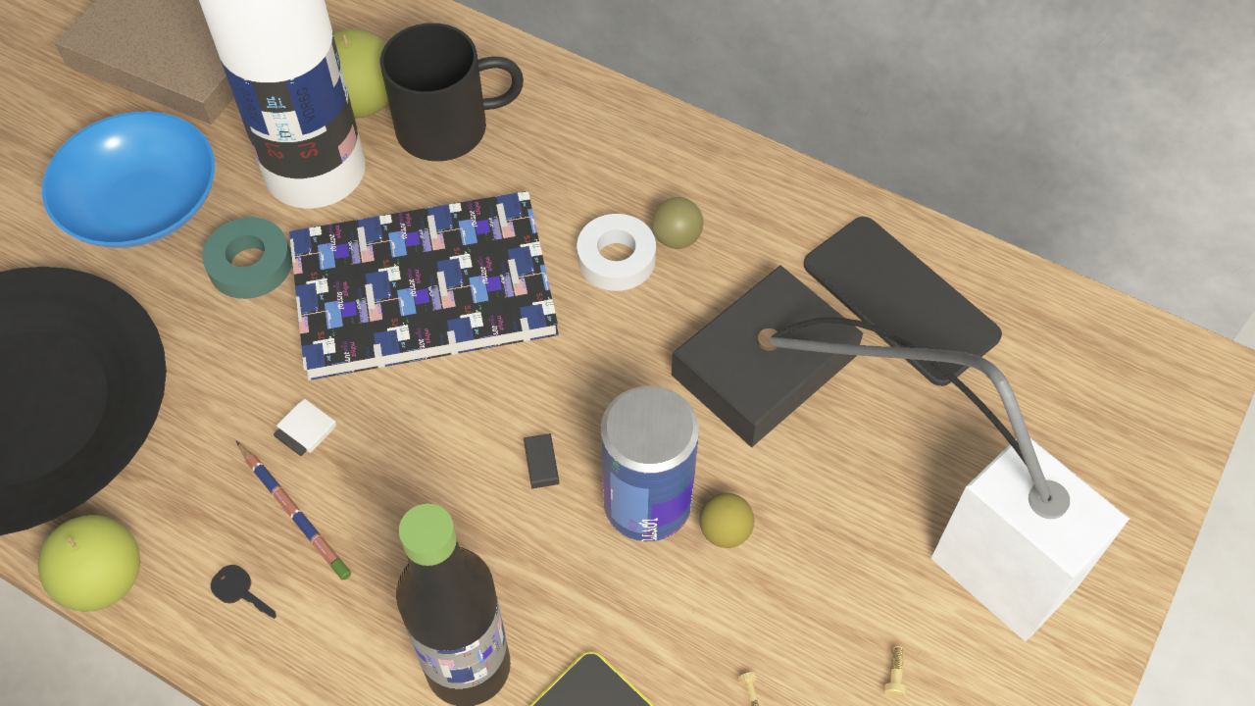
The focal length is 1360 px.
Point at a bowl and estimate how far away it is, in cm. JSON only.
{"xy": [128, 179], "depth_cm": 116.7}
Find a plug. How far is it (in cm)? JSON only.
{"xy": [304, 428], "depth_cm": 103.6}
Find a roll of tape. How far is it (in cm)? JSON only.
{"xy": [616, 270], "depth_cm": 109.9}
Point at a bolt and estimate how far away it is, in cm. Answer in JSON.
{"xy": [896, 675], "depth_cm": 93.2}
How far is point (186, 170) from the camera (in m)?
1.167
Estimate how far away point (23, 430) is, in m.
1.039
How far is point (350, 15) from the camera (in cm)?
127.5
